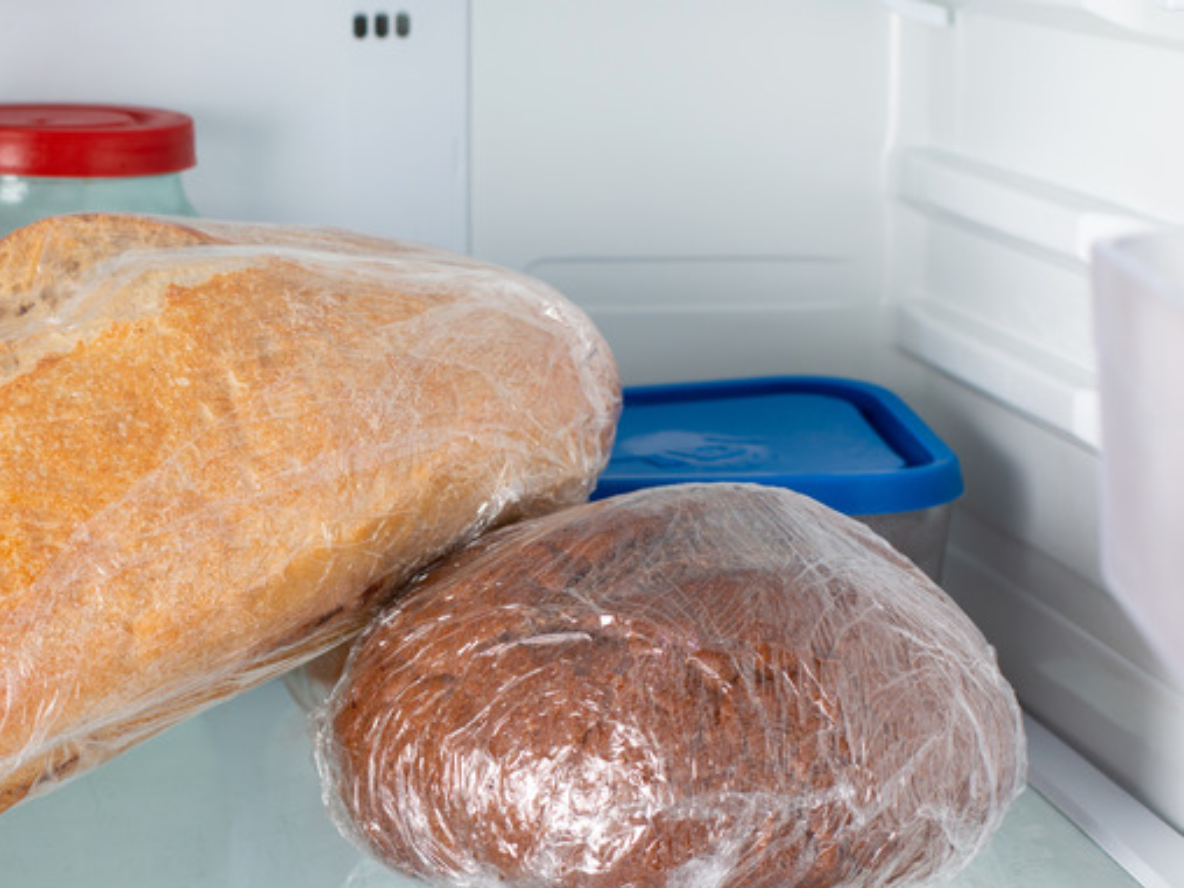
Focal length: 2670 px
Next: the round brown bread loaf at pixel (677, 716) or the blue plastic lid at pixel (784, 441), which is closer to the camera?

the round brown bread loaf

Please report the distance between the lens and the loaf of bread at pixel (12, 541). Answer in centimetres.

65.3 centimetres

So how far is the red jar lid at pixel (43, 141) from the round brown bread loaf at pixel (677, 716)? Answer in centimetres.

26.9 centimetres

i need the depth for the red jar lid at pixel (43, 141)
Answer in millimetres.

787 millimetres

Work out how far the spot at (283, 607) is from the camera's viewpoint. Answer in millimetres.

692 millimetres

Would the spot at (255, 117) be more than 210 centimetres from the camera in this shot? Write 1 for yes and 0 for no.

0

